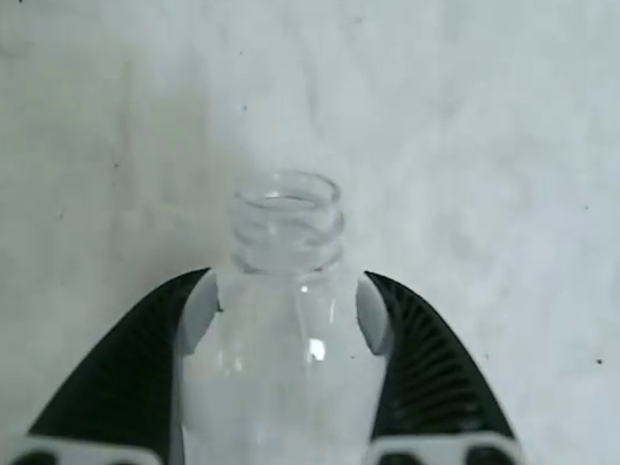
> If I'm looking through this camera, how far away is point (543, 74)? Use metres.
Looks like 0.149 metres.
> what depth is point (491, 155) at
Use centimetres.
About 15.0 centimetres.
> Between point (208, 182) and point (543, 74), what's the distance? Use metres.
It's about 0.098 metres.
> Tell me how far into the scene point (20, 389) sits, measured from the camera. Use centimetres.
I'd estimate 14.7 centimetres.
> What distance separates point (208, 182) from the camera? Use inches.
Approximately 5.7 inches.
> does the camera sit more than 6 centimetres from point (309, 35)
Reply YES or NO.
YES.
